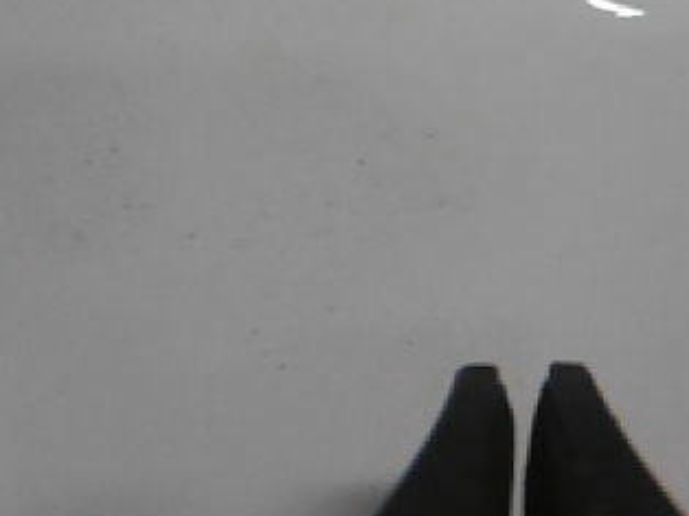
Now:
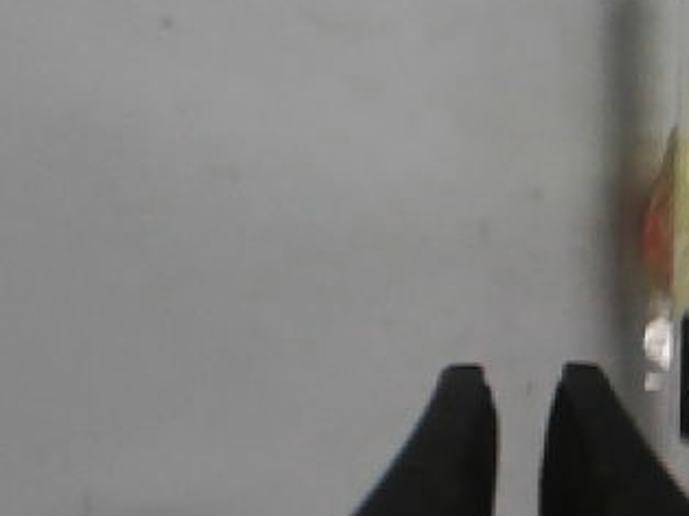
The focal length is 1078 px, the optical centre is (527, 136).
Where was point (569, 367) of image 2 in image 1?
on the gripper
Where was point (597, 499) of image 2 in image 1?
on the gripper
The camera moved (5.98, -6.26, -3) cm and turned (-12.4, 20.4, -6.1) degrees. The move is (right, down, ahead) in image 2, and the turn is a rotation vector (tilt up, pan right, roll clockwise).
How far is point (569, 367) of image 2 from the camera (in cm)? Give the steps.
In image 1: it moves with the camera, so can't triangulate
Depth ≈ 12.0 cm
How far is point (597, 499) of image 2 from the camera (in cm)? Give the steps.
In image 1: it moves with the camera, so can't triangulate
Depth ≈ 8.5 cm
